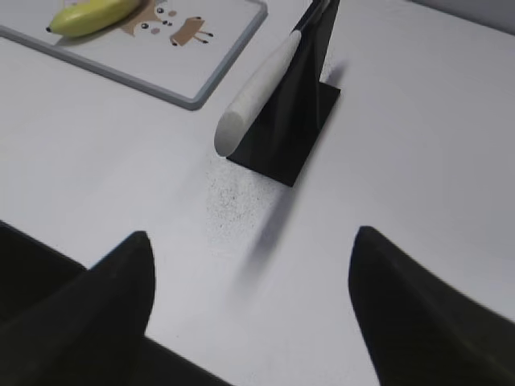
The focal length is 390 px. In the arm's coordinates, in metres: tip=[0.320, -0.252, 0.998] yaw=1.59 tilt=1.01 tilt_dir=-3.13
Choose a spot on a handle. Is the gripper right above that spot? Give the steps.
Handle: pixel (258, 88)
Where the gripper would land: (249, 369)
Offset right in the picture: about 0.007 m
Offset up in the picture: about 0.157 m
Picture right, in the arm's axes = (cos(yaw), sin(yaw)) = (cos(1.59), sin(1.59)) = (-0.019, 1.000)
Picture up, in the arm's axes = (-sin(yaw), cos(yaw)) = (-1.000, -0.019)
Move = offset right * picture right + offset up * picture up = 0.007 * (-0.019, 1.000) + 0.157 * (-1.000, -0.019) = (-0.157, 0.004) m
Goal = tip + move = (0.320, -0.252) + (-0.157, 0.004) = (0.163, -0.248) m
Length of the move = sqrt((-0.157)^2 + 0.004^2) = 0.157 m
Lined up (within 0.02 m)? 0.157 >= 0.02, so no
